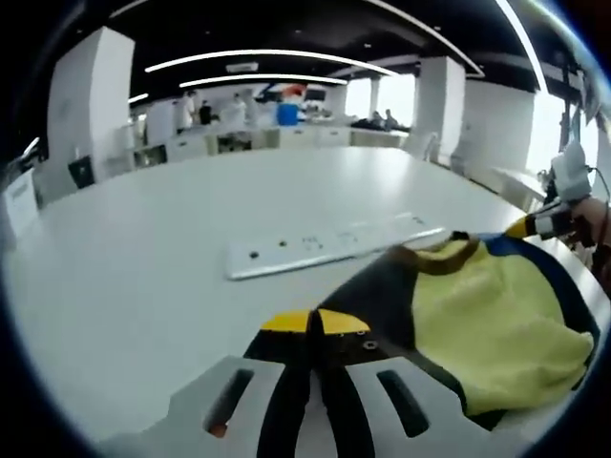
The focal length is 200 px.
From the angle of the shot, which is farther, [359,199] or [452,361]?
[359,199]

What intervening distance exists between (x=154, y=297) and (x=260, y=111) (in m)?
2.08

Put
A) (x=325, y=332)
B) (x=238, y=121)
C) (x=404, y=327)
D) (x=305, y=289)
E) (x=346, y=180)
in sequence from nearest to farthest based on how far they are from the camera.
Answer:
(x=325, y=332) → (x=404, y=327) → (x=305, y=289) → (x=346, y=180) → (x=238, y=121)

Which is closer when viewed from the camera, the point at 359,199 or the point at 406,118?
the point at 359,199

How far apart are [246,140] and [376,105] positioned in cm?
378.4

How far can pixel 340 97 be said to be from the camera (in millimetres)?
5512

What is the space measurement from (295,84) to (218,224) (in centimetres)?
666.6

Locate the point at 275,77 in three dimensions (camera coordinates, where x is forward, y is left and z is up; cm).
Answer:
(503.2, 116.6, 455.6)

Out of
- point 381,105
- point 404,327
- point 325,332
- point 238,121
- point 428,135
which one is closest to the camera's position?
point 325,332

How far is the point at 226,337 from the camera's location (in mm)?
117

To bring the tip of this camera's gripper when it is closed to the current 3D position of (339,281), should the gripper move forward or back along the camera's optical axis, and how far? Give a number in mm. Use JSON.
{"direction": "forward", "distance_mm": 48}

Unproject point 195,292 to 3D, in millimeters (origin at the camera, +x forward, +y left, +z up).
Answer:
(147, 102, -59)

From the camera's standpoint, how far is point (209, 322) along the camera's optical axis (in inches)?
4.91

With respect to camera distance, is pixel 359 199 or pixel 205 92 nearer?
pixel 359 199

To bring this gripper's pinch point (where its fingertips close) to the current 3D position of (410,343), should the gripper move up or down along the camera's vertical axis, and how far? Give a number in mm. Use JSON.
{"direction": "down", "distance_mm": 33}

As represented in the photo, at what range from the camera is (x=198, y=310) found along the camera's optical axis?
13.2cm

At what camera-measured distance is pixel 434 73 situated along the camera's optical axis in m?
2.66

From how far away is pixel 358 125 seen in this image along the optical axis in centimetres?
224.1

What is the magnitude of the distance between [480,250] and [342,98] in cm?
671.4

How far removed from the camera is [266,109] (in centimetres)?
179.4

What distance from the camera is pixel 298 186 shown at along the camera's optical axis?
0.36 meters

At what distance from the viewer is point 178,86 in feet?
12.94

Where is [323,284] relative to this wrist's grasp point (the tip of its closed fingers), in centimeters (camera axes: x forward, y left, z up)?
(4.4, -1.1, -0.1)

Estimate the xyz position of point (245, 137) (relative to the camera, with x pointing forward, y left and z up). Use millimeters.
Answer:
(3879, 1428, 1839)

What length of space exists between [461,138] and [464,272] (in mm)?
4798

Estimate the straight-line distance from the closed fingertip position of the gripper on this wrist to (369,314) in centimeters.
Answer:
4.5

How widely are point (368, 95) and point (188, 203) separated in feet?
21.00
